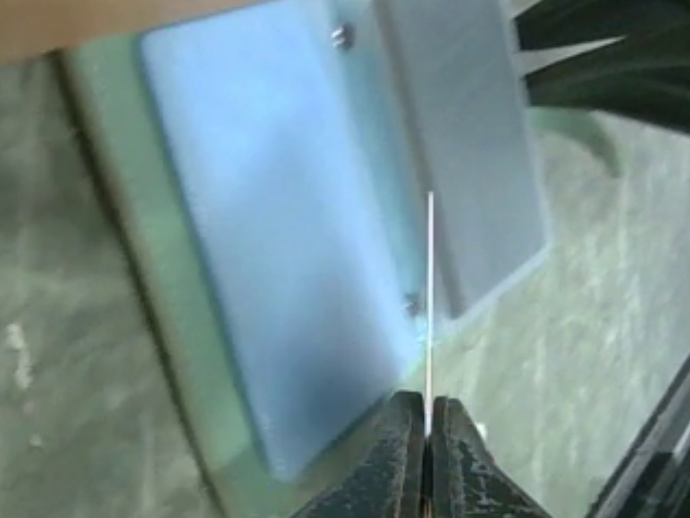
Let me check the distance from the spot at pixel column 9, row 225 to the spot at pixel column 625, row 327.
A: 192 millimeters
B: 302 millimeters
B
What's the distance from my viewpoint to the spot at pixel column 571, row 270?
A: 330 millimeters
B: 231 millimeters
C: 113 millimeters
D: 162 millimeters
A
Need to know the nearer one: the spot at pixel column 9, row 225 or the spot at pixel column 506, row 173.
A: the spot at pixel column 506, row 173
B: the spot at pixel column 9, row 225
B
Tell me whether the spot at pixel column 347, row 334 is closer to the camera than the spot at pixel column 682, row 477.
A: No
B: Yes
B
what depth is the spot at pixel column 625, row 327 at
A: 380 millimeters
B: 184 millimeters
A
